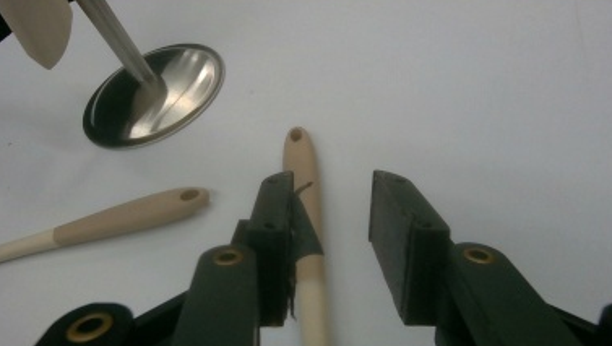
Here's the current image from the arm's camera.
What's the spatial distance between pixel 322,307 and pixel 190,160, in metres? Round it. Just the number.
0.17

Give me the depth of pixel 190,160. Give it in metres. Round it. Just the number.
0.29

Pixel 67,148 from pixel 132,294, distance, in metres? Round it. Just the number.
0.18

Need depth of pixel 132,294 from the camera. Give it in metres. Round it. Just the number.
0.23

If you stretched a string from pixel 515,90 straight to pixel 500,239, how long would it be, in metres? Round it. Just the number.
0.12

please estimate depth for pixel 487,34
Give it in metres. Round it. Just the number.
0.30

